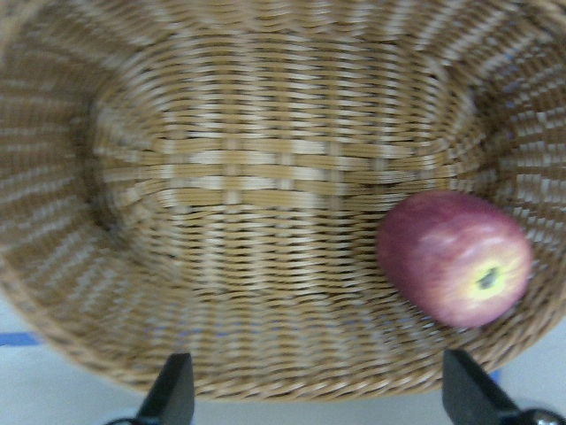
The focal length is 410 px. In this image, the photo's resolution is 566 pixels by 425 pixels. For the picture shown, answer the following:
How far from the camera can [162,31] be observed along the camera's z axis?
23.6cm

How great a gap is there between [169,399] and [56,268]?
146 mm

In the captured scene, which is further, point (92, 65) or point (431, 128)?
point (431, 128)

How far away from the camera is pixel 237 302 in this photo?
27.6 cm

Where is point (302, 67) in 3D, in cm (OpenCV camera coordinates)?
(1.1, -9.0, 25.5)

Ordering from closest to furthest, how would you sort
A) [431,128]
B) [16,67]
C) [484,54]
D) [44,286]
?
[16,67] < [44,286] < [484,54] < [431,128]

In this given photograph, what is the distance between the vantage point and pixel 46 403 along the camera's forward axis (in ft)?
0.92

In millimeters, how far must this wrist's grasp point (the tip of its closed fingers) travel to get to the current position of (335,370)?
99

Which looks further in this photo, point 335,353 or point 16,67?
point 335,353

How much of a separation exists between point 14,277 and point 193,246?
3.86 inches

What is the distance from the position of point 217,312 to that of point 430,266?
0.14 m

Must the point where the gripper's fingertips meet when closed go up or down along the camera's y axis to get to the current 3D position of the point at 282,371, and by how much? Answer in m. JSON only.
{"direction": "down", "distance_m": 0.036}

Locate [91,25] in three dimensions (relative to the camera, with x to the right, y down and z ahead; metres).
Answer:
(-0.097, -0.094, 0.206)

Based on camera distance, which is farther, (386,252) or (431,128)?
(431,128)

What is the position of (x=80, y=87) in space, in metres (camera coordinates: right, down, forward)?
(-0.116, -0.071, 0.232)

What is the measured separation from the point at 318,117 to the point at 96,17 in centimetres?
13.4

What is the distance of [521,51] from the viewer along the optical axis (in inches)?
9.20

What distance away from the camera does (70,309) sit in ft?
0.72

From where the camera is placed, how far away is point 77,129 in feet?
0.80

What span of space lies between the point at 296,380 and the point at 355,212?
11.1cm

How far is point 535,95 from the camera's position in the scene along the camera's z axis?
24.6 centimetres

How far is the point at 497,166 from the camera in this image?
11.10 inches

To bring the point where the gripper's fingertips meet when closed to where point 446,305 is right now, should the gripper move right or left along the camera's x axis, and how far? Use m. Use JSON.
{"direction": "right", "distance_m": 0.077}

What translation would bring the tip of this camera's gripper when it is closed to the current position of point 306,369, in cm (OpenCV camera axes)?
(0.1, 3.7, 8.7)

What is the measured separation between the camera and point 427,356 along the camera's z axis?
256mm

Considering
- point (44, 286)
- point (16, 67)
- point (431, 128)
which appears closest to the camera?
point (16, 67)
